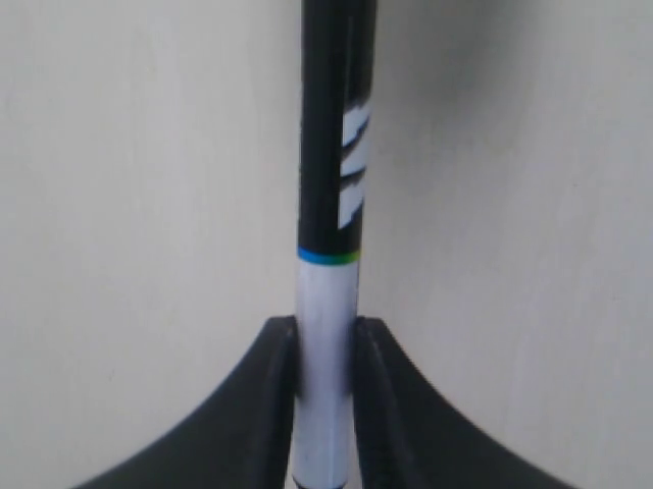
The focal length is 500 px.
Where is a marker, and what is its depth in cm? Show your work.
Pixel: (332, 204)
Endpoints: (298, 243), (361, 244)
Size in the image = √((361 - 298)² + (244 - 243)²) = 63 px
Physical size ≈ 1.4 cm
Depth = focal length · physical size / size in the image = 500 · 1.4 / 63 = 11.1 cm
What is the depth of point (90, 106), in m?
0.190
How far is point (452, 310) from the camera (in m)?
0.152
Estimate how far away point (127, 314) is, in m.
0.205
